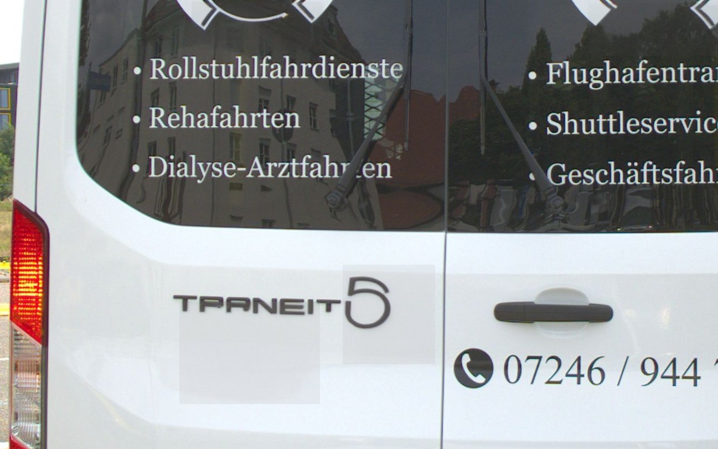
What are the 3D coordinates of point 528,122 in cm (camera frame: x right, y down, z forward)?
(34, -20, 377)

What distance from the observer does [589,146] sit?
3788 millimetres

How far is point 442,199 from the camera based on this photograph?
3.80 m

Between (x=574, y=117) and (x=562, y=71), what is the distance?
0.10 meters

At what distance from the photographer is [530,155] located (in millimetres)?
3815

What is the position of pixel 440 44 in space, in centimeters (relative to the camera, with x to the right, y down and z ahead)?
(16, -36, 384)

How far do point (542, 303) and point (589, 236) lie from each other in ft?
0.58

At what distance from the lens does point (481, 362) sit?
149 inches

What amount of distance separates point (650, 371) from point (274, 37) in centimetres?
102

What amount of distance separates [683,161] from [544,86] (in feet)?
1.04

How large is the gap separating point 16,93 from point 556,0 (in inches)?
45.0

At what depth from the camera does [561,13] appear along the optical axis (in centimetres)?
378

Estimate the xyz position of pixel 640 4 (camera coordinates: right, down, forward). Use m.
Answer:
(0.57, -0.44, 3.85)

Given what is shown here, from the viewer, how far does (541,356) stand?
3.77 metres

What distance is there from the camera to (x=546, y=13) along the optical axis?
378 cm

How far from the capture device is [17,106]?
393cm

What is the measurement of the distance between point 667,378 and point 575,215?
371 mm

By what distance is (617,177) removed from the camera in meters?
3.85
